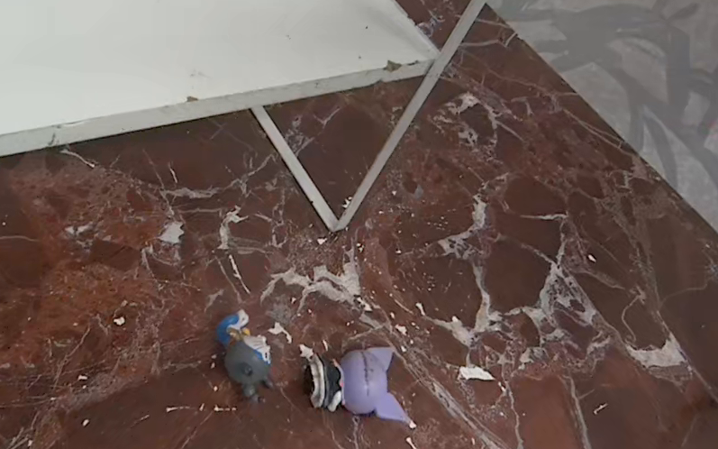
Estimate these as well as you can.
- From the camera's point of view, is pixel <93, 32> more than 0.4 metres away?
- no
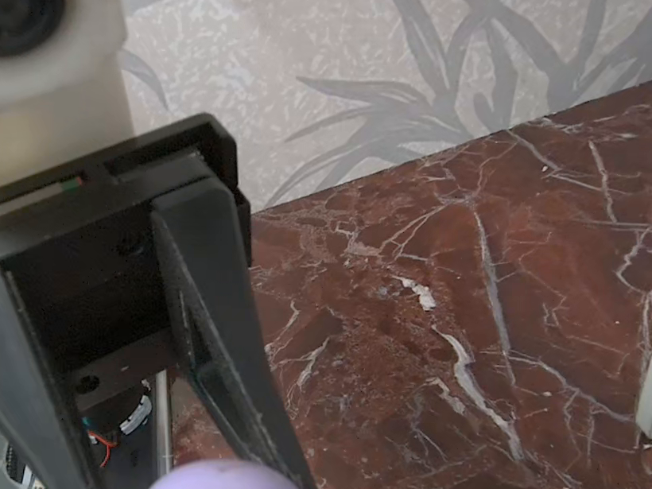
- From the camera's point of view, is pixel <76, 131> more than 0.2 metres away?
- no
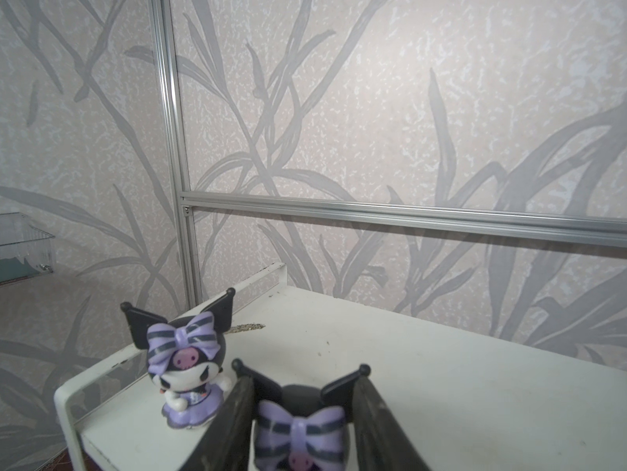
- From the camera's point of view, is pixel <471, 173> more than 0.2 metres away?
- yes
